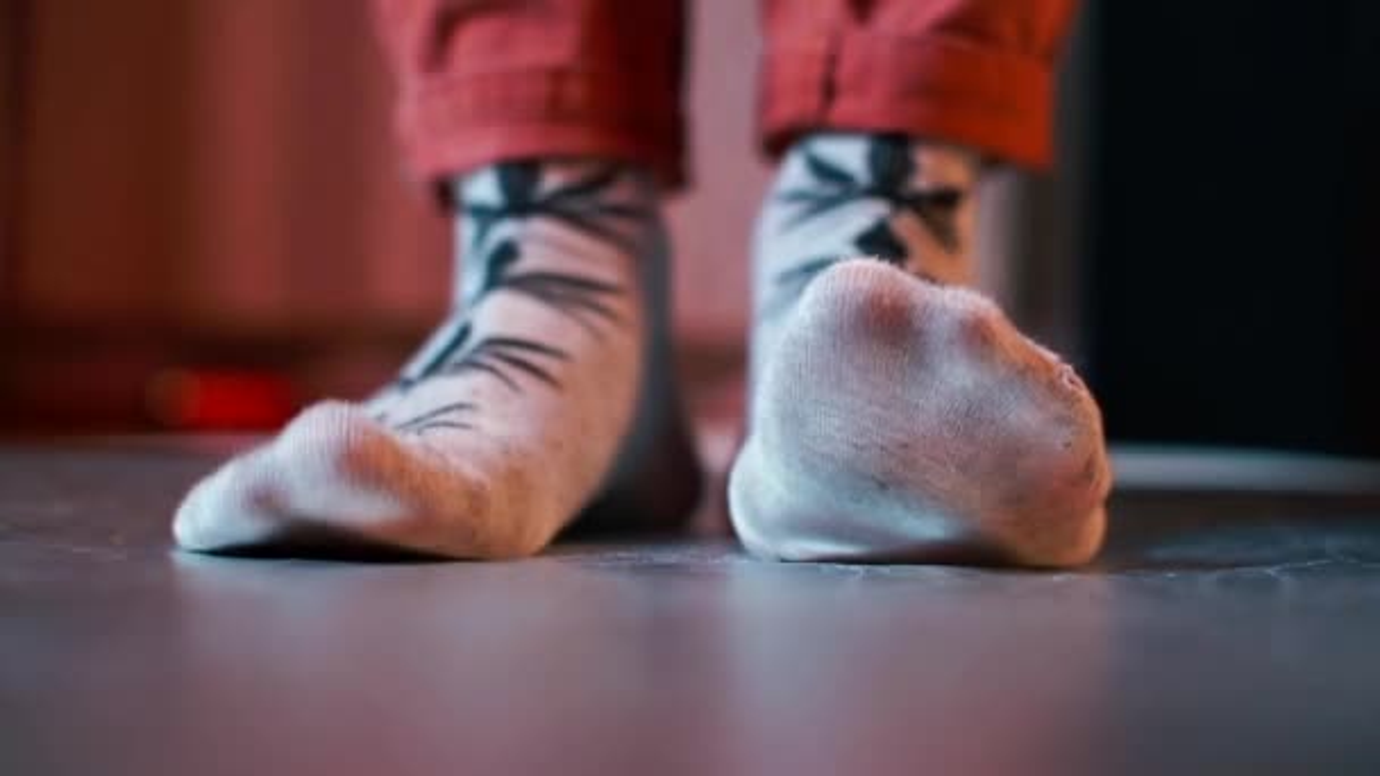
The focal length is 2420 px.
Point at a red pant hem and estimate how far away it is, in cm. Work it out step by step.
Pixel: (541, 121)
Edge pixels: (398, 121), (679, 123)
Size in the image = sqrt((679 - 398)^2 + (123 - 121)^2) = 281 px
Real size ≈ 10.5 cm
Distance = focal length * real size / size in the image = 2420 * 10.5 / 281 = 90.4 cm
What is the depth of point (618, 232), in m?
0.920
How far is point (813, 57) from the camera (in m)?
0.878
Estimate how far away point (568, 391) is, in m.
0.858
